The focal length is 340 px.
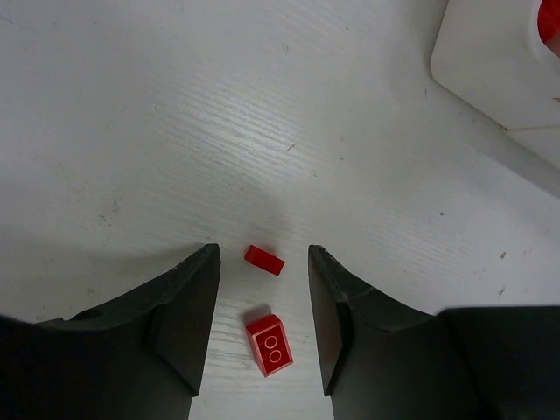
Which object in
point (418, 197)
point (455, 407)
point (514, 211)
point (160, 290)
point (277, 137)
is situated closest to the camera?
point (455, 407)

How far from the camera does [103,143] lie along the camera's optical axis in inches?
5.26

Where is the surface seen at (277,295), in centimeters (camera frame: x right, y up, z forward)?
(-0.2, -4.0, 17.1)

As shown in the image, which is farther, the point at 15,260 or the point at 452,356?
the point at 15,260

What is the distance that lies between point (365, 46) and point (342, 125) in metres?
0.043

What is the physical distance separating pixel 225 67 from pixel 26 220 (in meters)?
0.099

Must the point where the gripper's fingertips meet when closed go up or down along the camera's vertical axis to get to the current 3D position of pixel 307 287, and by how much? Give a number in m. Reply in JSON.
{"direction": "down", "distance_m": 0.021}

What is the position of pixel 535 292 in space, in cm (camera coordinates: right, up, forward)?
(19.4, -5.9, 25.9)

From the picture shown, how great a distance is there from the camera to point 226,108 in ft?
0.497

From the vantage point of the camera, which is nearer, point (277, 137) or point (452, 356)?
point (452, 356)

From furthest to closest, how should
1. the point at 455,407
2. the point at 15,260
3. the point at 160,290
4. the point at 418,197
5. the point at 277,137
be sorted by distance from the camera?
1. the point at 418,197
2. the point at 277,137
3. the point at 15,260
4. the point at 160,290
5. the point at 455,407

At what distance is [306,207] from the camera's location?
173 mm

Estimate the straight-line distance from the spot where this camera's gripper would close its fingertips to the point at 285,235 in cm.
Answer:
2.2

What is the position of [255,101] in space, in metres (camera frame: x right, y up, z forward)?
(-0.012, 0.052, 0.156)

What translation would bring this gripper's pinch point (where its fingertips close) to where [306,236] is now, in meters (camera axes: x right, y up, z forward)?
(0.018, 0.005, 0.025)

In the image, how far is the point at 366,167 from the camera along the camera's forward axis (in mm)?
184

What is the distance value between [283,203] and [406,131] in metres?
0.085

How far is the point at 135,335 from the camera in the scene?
0.203 ft

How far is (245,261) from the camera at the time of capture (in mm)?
163

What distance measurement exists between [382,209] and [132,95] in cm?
13.7

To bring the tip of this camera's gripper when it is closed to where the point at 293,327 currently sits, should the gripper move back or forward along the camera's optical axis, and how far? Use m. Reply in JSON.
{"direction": "forward", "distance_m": 0.028}

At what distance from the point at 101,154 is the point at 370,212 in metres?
0.134

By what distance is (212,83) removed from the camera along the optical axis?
0.485 feet

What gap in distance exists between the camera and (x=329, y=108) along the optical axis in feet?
0.564

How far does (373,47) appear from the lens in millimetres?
178

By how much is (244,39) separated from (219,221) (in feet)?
0.269

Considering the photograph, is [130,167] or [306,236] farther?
[306,236]
